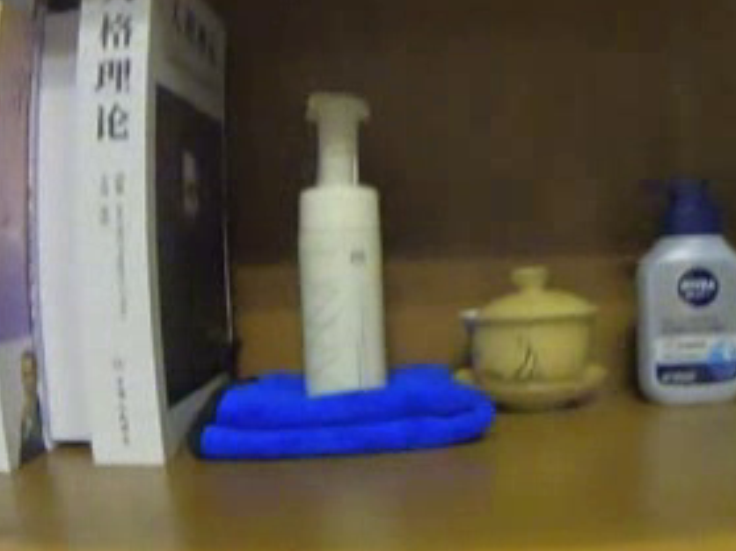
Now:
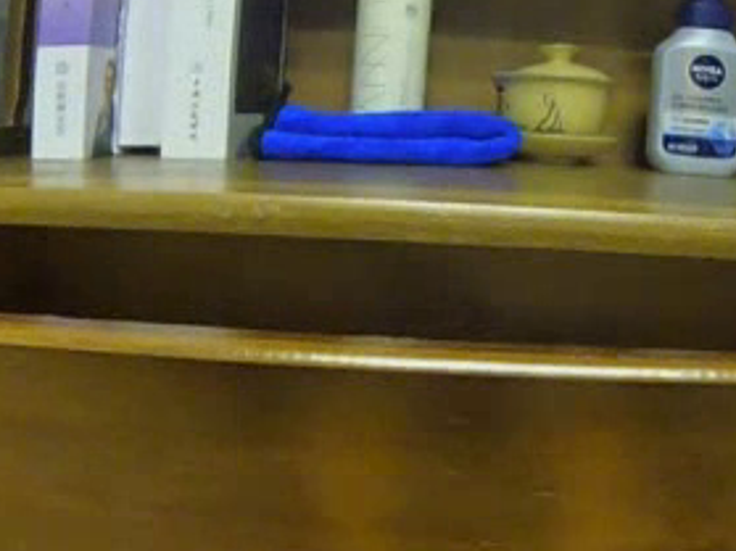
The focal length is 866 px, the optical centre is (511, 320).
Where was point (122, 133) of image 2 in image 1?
[54, 427]
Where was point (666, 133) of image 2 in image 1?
[658, 362]
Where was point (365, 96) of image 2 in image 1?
[318, 361]
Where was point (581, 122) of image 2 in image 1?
[562, 365]
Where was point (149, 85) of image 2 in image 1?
[72, 376]
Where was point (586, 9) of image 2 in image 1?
[557, 208]
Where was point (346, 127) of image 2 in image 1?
[297, 417]
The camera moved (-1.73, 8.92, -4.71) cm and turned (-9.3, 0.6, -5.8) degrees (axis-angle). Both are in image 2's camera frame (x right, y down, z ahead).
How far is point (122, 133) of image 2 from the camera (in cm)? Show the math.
In image 1: (54, 427)
Lens distortion: too large to triangulate
Depth ≈ 42.6 cm
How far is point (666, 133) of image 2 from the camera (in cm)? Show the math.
In image 1: (658, 362)
Lens distortion: too large to triangulate
Depth ≈ 51.5 cm
